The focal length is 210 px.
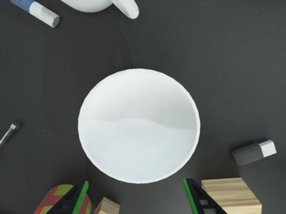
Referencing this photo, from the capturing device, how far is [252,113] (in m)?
0.263

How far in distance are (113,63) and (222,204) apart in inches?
8.22

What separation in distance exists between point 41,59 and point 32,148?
0.393 feet

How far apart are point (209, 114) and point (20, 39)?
24.6 cm

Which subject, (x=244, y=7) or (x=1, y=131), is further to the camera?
(x=1, y=131)

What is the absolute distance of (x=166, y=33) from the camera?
0.785 feet

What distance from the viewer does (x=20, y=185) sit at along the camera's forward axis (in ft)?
0.956

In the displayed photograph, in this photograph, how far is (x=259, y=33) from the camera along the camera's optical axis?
0.238 m

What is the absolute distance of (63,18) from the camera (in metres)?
0.236

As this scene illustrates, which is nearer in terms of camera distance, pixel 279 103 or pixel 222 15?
pixel 222 15

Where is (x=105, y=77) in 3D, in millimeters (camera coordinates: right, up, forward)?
(-46, 37, 252)

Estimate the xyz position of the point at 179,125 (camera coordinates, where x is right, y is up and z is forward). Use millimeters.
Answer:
(45, -22, 250)

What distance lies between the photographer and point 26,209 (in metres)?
0.302

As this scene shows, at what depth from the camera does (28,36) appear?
0.241m

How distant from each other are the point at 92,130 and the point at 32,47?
0.122 meters

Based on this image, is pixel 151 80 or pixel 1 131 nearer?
pixel 151 80

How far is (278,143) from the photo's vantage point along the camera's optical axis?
273 mm
